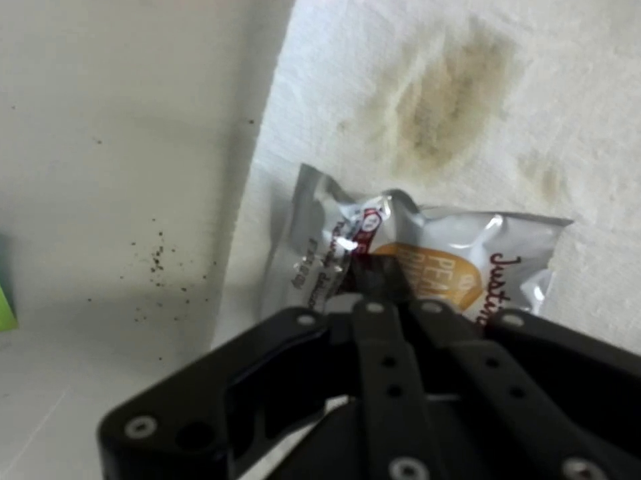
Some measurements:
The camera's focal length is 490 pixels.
What's the range from the camera to pixel (225, 385)? Answer in millimeters. Reply in plain English. That's 96 millimetres.
What's the distance from my viewpoint to the paper towel at pixel (621, 141)? Answer in millimeters. Reply in plain English. 168 millimetres or so.
Estimate the camera's range to pixel (250, 189). Answer in millimeters. Reply in plain English. Looks like 171 millimetres.
Say the depth of pixel (594, 115). Answer in millimeters. Reply in plain English. It's about 165 millimetres away.
How far is pixel (354, 342) from me, looking through this camera? Answer in millimeters. Reply in plain English. It's roughly 110 millimetres from the lens.
Pixel (7, 145) — depth? Answer in millimeters. Reply in plain English. About 163 millimetres.
Not the pixel distance, the real one: how far is pixel (301, 324) from the paper towel at pixel (621, 141)? Answer in millimeters. Reply in plain English. That's roughly 125 millimetres.
